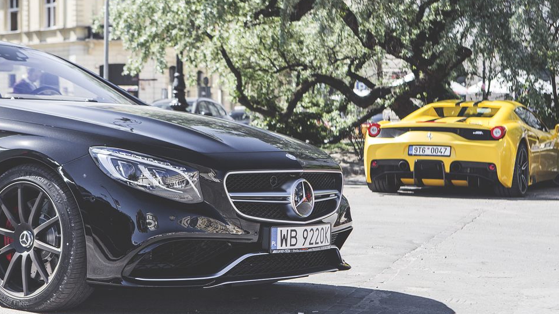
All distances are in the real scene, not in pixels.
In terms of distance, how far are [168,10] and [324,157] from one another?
1082 cm

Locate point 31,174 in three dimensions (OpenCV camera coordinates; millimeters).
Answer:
(-1245, 86, 4004)

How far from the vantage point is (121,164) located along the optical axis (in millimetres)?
3840

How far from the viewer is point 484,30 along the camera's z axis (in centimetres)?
1351

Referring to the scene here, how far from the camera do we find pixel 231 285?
12.8 ft

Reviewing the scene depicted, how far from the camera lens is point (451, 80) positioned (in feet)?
50.0

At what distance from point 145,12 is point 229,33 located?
1.69 meters

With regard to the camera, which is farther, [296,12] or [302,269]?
[296,12]

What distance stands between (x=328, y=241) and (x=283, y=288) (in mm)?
742

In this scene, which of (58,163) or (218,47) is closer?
(58,163)

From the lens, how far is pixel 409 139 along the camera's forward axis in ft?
34.7

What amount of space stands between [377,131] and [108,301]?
6.95 meters

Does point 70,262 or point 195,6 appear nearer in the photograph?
point 70,262

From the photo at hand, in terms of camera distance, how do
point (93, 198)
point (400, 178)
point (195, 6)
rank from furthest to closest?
point (195, 6) → point (400, 178) → point (93, 198)

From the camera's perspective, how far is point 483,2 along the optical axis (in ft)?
44.3

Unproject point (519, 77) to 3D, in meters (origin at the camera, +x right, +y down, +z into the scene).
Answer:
(4.07, -1.34, 13.85)

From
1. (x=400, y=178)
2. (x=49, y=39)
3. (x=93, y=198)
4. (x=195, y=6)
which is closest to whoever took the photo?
(x=93, y=198)

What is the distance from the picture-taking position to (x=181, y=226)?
3773 mm

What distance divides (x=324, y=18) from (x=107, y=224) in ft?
33.3

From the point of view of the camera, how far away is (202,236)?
151 inches

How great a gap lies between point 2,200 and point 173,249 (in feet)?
3.23

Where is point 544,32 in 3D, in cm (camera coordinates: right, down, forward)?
(437, -207, 1350)

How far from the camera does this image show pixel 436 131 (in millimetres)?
10426
